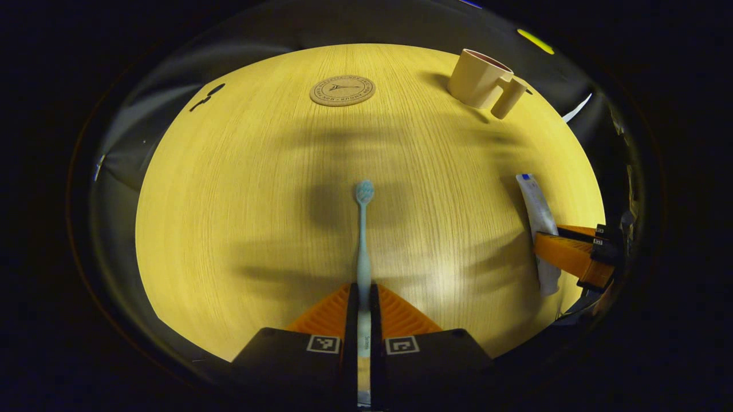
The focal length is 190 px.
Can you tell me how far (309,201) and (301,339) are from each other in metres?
0.124

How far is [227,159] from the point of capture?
0.167 m

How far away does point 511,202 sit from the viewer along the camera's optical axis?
0.155 m

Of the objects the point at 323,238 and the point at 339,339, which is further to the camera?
the point at 323,238

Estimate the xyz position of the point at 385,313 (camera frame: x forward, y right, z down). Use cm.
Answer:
(9.6, 1.3, 7.4)

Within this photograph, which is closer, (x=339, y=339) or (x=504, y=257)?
(x=339, y=339)

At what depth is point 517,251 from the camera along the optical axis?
0.463 feet

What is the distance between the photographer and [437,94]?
196 mm

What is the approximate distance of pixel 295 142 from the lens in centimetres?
17.2

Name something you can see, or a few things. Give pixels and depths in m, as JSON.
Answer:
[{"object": "brush", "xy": [363, 240], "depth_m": 0.145}]

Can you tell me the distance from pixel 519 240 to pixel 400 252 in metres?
0.138

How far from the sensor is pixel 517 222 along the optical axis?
0.489ft

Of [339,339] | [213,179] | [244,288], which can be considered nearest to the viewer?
[339,339]

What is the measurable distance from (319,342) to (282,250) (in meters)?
0.102

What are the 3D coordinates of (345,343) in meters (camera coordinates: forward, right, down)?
(0.067, -0.010, 0.074)

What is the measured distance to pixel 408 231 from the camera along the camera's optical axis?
0.489ft

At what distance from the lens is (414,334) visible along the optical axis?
0.238 feet
